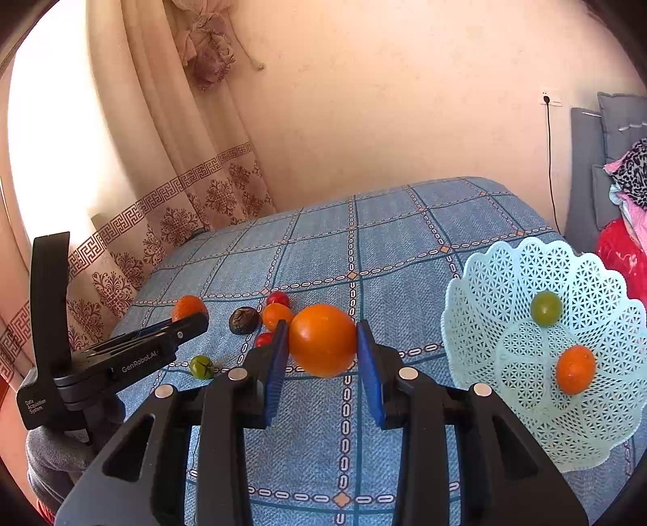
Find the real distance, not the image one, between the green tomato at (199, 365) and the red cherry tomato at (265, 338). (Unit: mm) 86
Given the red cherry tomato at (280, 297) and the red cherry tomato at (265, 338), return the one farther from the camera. red cherry tomato at (280, 297)
